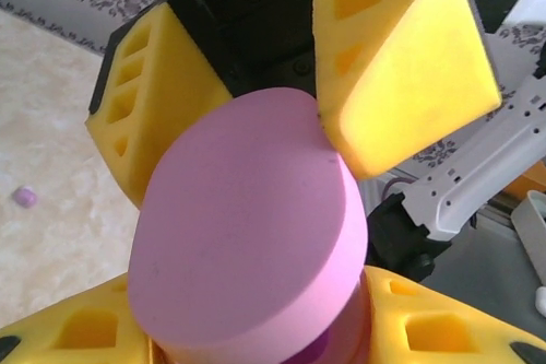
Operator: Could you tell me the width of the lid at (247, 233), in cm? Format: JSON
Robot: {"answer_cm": 4.1}
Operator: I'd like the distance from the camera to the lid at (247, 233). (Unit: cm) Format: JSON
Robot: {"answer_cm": 6.7}
